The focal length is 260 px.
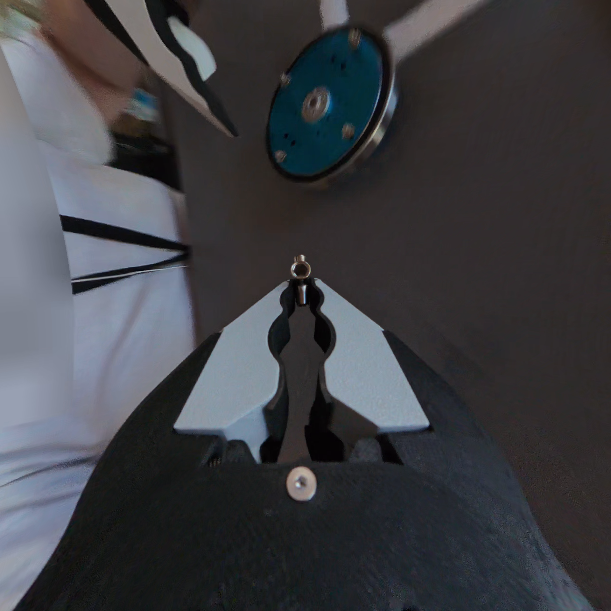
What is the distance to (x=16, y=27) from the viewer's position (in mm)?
1951

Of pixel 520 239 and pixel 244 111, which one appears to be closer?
pixel 520 239

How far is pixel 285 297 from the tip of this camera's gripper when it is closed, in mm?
36

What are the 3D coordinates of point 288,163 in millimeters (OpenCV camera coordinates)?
(-11, -97, 174)

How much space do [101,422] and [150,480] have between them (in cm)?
24.7

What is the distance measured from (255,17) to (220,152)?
11.7 cm

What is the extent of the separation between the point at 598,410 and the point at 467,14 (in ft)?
0.669

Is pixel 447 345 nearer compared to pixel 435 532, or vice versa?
pixel 435 532

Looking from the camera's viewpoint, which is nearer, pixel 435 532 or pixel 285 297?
pixel 435 532

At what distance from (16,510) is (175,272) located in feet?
0.723

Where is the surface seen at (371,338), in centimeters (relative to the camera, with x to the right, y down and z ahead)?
(2.4, 1.2, 9.3)

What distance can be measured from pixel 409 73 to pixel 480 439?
195mm

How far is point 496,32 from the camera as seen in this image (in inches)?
5.11

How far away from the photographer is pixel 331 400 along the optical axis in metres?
0.071

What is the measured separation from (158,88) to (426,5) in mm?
343

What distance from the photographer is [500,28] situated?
0.129m

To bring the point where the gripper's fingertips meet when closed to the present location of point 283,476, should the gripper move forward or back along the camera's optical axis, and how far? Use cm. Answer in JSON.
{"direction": "back", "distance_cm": 10.2}

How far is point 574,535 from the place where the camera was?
108 mm

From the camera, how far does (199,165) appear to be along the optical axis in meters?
0.281

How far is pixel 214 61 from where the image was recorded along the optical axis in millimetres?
265

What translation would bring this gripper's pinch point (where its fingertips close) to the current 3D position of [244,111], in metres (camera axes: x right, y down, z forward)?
(-0.055, -0.167, 0.085)

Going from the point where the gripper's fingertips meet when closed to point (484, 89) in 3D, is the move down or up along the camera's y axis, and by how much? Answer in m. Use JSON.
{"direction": "up", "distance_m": 0.098}

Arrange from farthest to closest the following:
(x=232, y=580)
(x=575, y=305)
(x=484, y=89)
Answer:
(x=484, y=89) → (x=575, y=305) → (x=232, y=580)

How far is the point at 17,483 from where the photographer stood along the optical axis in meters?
0.192

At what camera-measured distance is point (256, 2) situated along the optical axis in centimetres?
23.2

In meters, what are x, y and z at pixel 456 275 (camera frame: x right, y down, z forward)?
(0.081, -0.016, 0.137)

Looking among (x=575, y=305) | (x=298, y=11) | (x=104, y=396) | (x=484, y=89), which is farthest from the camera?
(x=104, y=396)
